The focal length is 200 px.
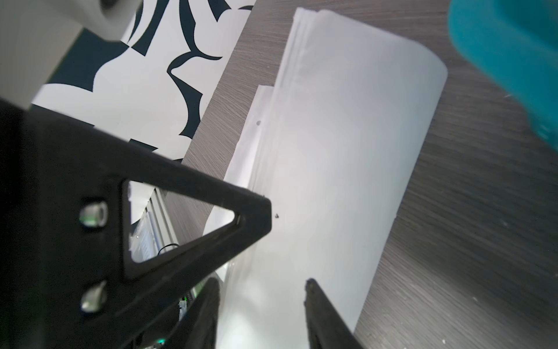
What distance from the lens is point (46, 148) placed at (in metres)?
0.044

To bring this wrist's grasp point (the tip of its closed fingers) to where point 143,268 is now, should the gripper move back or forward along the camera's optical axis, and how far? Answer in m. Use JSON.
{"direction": "back", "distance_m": 0.027}

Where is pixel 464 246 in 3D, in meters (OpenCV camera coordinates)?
(0.135, 0.045, 0.134)

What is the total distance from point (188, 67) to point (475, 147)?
19.38 inches

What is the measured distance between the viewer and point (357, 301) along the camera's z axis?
0.160 meters

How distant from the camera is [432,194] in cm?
15.2

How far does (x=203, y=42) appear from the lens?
1.424ft

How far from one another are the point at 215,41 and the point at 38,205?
50.2 cm

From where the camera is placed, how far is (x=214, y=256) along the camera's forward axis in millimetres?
77

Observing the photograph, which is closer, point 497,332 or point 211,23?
point 497,332

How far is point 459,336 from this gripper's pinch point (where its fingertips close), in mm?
136

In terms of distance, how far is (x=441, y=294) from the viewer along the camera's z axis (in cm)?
13.7

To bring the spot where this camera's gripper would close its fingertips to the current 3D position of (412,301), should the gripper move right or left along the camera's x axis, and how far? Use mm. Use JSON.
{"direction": "right", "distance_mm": 107}

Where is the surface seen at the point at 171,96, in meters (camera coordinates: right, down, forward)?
(-0.222, -0.172, 0.448)

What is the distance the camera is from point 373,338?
0.156m

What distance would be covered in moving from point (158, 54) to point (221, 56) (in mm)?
134

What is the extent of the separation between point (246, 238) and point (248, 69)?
0.352 metres

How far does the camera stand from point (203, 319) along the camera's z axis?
0.231 feet

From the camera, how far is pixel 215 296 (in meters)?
0.085

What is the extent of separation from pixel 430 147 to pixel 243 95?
0.291 metres

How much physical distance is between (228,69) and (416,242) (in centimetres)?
42.4

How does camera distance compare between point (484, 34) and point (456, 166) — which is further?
point (456, 166)

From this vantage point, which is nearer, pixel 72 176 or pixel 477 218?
pixel 72 176

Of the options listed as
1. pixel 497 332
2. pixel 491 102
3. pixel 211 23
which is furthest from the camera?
pixel 211 23

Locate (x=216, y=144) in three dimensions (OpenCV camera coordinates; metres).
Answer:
(-0.101, -0.057, 0.379)

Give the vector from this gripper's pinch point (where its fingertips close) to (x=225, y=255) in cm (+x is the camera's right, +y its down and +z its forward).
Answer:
(-1.8, -2.1, -1.6)

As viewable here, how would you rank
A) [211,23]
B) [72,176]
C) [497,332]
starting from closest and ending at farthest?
[72,176] < [497,332] < [211,23]
